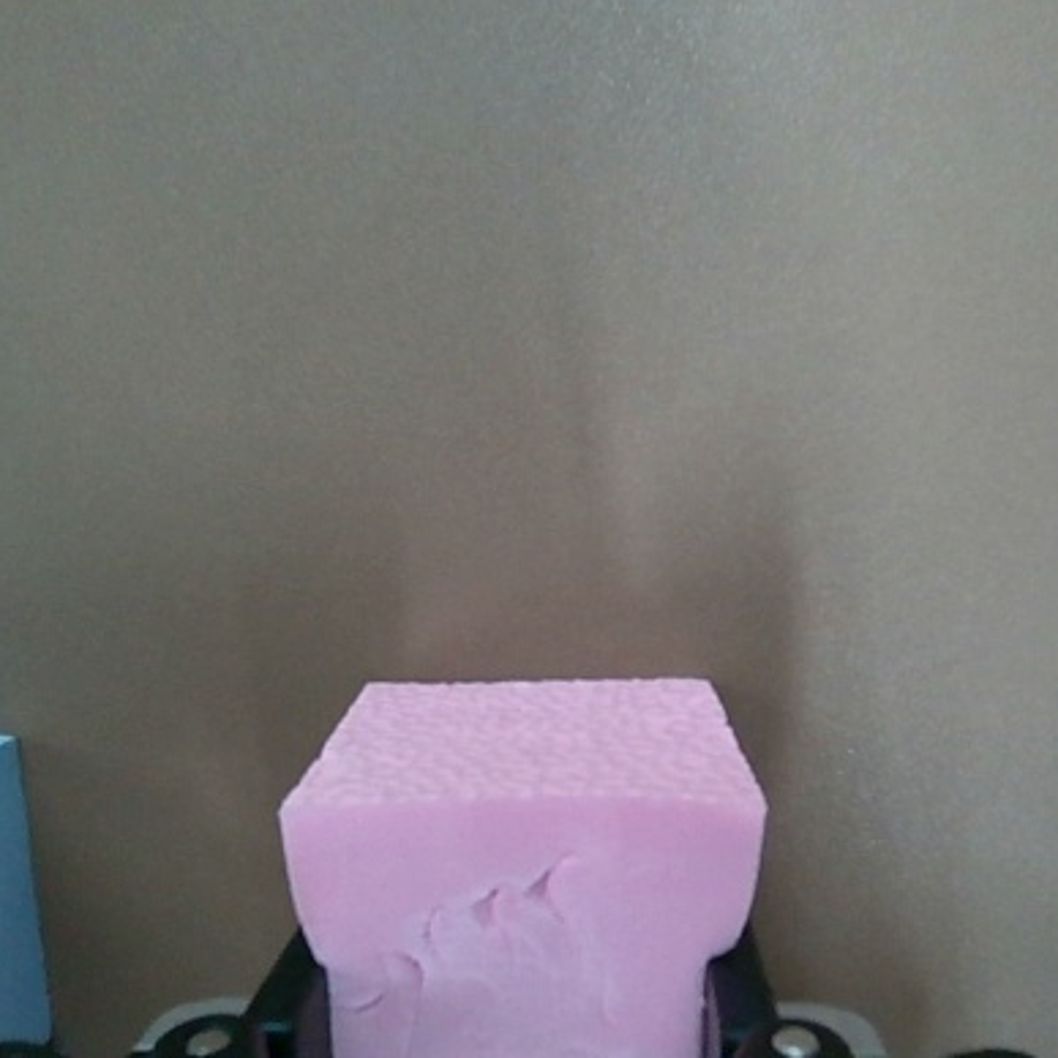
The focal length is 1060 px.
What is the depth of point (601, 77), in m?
0.173
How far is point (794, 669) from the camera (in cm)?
18.7
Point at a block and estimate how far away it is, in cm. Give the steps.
Location: (522, 857)
Endpoints: (320, 962), (718, 954)
Size in pixels = √((718 - 320)² + (962 - 954)²) = 398 px
Actual size ≈ 5.1 cm
Depth = focal length × actual size / size in pixels = 1060 × 5.1 / 398 = 13.6 cm
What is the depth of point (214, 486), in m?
0.184
